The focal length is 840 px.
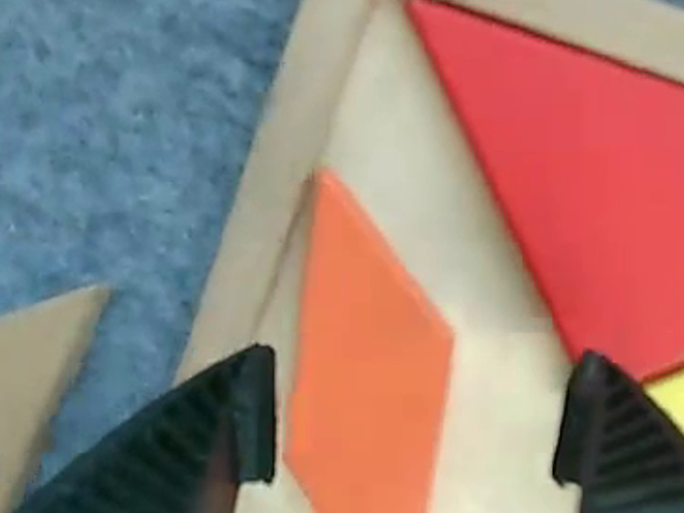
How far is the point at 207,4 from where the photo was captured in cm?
14.4

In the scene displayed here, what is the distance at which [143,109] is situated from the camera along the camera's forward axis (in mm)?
148

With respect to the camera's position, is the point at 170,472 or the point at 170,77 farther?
the point at 170,77

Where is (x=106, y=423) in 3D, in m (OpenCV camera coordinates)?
(-0.043, 0.030, 0.156)

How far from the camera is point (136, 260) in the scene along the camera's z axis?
15.1 centimetres

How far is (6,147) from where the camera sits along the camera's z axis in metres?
0.153

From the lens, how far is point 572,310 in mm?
131

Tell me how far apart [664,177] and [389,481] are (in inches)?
2.52

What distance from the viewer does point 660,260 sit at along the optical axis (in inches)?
5.05

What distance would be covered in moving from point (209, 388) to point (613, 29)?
0.079 metres

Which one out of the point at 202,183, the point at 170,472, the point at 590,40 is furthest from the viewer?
the point at 202,183

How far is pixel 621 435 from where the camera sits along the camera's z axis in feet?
0.336

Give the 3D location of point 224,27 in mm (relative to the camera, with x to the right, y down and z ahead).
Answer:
(-20, -40, 144)

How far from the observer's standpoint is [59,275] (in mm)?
154

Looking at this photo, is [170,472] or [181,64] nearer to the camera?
[170,472]

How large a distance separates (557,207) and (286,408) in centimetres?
5.6

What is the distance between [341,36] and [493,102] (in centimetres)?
2.6

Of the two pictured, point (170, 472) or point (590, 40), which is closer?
point (170, 472)

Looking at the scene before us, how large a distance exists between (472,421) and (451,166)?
1.68 inches

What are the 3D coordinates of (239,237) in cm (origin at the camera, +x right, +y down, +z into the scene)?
(-1.7, -0.3, 13.9)

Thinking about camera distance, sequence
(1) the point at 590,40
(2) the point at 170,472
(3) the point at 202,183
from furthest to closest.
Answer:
(3) the point at 202,183 > (1) the point at 590,40 > (2) the point at 170,472

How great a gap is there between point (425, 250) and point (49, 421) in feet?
0.242

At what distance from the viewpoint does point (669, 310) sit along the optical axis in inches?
5.07
